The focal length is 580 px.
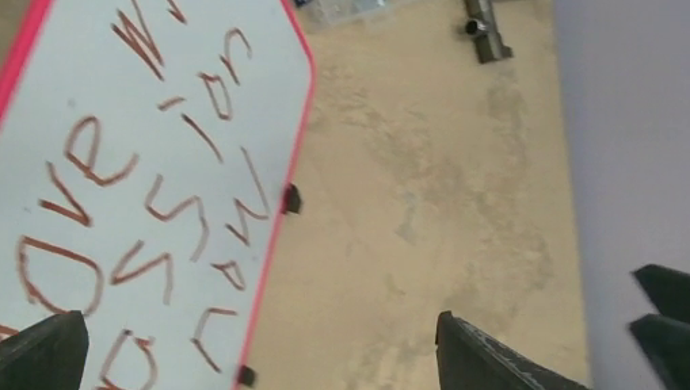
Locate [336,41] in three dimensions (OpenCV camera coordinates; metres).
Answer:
(-0.010, -0.151, 0.589)

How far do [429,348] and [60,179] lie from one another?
463 millimetres

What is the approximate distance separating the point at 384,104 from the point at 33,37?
432 millimetres

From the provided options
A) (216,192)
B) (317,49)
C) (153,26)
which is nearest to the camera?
(153,26)

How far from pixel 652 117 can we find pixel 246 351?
0.641 m

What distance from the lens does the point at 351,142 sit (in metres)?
0.583

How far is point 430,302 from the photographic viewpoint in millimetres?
630

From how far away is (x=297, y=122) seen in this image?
496 millimetres

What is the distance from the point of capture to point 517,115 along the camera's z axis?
791mm

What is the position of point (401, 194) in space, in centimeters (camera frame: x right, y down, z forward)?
(5.8, 0.0, 62.2)

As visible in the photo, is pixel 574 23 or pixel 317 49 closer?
pixel 317 49

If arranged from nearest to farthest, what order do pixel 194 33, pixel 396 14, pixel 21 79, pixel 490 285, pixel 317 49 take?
1. pixel 21 79
2. pixel 194 33
3. pixel 317 49
4. pixel 396 14
5. pixel 490 285

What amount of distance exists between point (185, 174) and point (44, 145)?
10.9 centimetres

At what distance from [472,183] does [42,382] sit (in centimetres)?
63.3

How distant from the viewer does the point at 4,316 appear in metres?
0.218

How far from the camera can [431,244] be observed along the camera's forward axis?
64.3 cm

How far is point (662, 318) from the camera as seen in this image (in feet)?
0.856

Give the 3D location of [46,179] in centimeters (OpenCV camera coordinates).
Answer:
(-12.6, -0.7, 23.6)

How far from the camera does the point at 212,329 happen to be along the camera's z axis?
383 millimetres

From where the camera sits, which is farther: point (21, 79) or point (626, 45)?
point (626, 45)

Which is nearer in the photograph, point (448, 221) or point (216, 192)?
point (216, 192)

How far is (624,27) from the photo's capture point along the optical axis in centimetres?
83.5

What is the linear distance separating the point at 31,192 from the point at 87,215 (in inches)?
1.40
